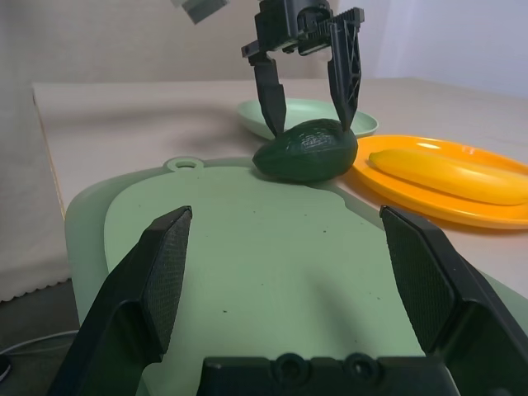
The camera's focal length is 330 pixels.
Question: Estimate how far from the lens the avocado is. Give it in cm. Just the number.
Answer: 27.0

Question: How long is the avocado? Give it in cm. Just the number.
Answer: 9.2

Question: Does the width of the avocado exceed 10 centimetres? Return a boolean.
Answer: False

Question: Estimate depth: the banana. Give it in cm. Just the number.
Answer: 27.2

